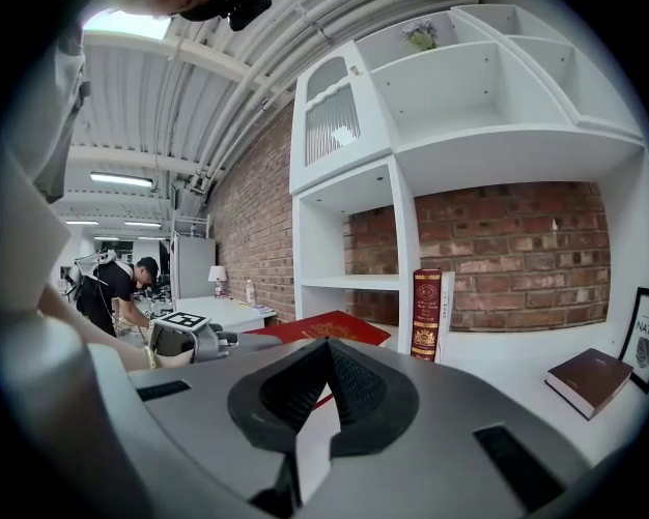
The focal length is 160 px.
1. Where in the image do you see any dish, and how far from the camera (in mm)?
I can't tell, because I don't see any dish.
